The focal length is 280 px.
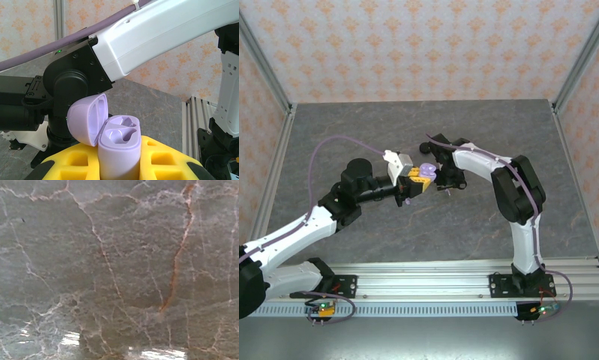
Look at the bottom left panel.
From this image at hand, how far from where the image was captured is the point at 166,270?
8.1 cm

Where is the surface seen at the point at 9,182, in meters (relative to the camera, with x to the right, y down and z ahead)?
(-0.029, -0.023, 0.080)

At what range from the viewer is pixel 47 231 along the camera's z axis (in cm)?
8.3

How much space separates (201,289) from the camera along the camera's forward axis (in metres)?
0.08

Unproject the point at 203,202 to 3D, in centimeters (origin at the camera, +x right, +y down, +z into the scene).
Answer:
(2.2, -1.8, 7.3)

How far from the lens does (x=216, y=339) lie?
0.09 meters

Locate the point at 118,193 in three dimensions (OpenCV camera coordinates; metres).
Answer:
(0.000, -0.020, 0.076)

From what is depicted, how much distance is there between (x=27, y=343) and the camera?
9.6 cm

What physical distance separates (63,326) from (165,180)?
5.4 centimetres

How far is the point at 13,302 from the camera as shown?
9.2cm

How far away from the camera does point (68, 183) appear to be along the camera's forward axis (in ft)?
0.25

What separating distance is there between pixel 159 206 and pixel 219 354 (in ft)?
0.17

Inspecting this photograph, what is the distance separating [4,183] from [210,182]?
0.06 metres

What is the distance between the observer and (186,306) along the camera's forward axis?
3.28 inches

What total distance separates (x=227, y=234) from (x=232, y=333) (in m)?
0.03

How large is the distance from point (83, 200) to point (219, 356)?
0.06 m

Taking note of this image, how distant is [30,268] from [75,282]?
0.54 inches

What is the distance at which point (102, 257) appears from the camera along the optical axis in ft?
0.27
